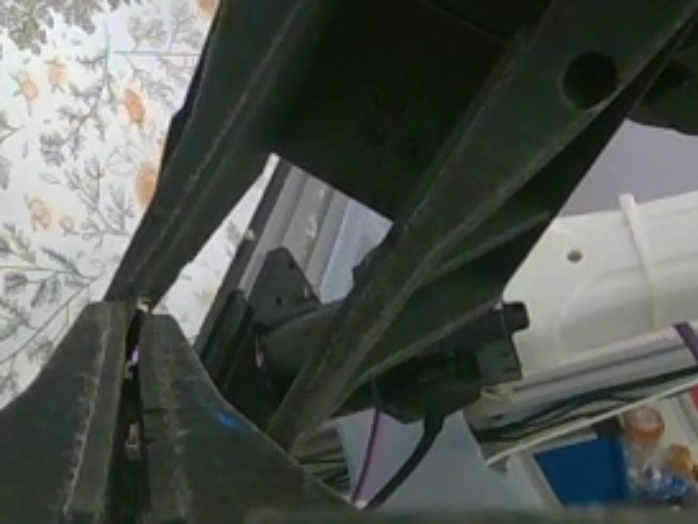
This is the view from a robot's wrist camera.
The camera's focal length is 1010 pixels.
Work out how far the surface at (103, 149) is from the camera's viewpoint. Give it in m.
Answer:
0.509 m
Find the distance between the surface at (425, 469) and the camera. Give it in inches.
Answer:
29.7 in
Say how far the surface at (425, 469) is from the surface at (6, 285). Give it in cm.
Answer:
42.3 cm
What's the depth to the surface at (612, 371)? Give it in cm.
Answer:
81.4 cm
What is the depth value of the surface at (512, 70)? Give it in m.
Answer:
0.169 m
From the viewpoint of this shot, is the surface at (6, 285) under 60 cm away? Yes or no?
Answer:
yes
